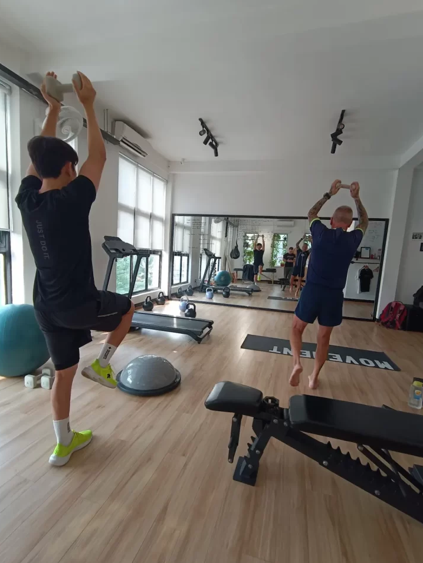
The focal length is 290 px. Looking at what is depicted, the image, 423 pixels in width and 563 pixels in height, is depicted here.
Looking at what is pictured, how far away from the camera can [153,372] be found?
7.53 ft

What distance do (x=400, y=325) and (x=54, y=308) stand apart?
536 centimetres

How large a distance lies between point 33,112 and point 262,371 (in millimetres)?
3386

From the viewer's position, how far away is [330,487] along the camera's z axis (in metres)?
1.44

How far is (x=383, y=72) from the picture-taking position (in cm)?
284

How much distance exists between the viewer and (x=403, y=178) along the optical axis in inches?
198

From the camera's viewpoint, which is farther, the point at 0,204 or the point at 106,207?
the point at 106,207

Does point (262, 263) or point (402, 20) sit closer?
point (402, 20)

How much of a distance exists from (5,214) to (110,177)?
67.1 inches

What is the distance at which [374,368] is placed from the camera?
308 cm

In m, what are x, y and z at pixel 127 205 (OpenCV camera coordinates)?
(-1.37, -1.24, 4.80)

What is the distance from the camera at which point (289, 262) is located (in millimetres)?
8212

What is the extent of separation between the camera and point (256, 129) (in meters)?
4.31

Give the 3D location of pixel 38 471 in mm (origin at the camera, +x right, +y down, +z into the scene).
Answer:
(-856, 942, 1420)

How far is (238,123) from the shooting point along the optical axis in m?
4.12

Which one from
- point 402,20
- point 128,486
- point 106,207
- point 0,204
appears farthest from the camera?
point 106,207

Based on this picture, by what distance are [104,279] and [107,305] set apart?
2.73m

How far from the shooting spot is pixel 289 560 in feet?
3.51

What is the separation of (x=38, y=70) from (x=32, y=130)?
555 millimetres

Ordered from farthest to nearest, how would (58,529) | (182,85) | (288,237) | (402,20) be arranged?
(288,237), (182,85), (402,20), (58,529)

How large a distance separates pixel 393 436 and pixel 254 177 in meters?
5.34

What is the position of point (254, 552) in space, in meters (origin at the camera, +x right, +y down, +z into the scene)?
(0.16, 1.04, 1.10)
